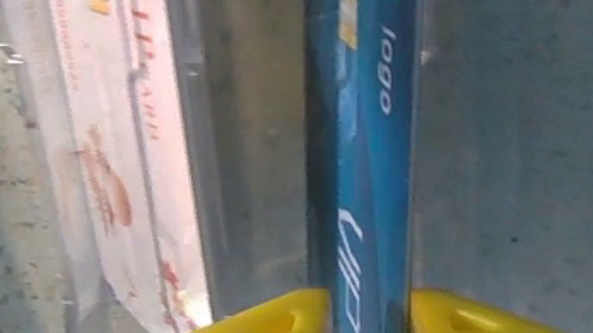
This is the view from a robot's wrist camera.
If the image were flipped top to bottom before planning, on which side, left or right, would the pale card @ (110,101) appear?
left

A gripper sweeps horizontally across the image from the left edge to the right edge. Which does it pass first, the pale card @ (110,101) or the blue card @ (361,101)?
the pale card

